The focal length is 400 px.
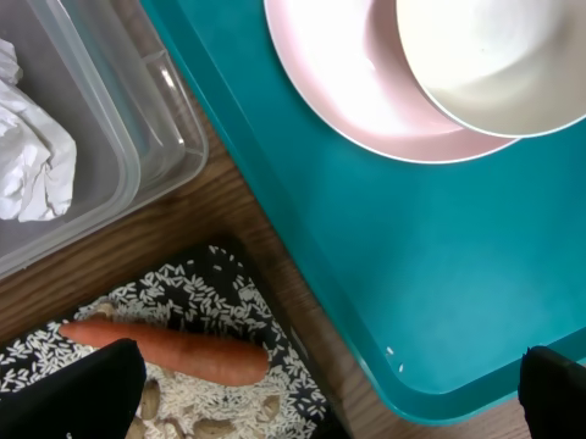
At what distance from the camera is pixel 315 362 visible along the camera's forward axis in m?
0.283

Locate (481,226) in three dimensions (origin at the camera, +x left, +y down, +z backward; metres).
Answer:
(-0.123, 0.004, -0.246)

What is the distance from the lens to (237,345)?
25.8 centimetres

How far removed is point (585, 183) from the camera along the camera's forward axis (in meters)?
0.234

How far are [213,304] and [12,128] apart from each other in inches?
5.73

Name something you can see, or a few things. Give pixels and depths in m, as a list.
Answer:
- shallow black tray (221, 259): 0.263 m
- orange carrot (173, 348): 0.254 m

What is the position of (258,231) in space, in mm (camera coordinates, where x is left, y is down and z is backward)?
(22, 8, -261)

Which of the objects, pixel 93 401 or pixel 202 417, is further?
pixel 202 417

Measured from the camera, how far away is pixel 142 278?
0.270m

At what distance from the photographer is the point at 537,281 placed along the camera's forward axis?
0.827 feet

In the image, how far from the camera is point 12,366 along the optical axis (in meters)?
0.292

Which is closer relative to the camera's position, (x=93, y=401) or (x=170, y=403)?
(x=93, y=401)

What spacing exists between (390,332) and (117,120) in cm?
21.8

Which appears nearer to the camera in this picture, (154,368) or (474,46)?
(474,46)

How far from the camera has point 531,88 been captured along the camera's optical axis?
0.689 feet

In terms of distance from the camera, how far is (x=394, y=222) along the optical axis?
250 millimetres

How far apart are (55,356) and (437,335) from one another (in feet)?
0.866

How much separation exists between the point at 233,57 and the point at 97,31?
0.074m
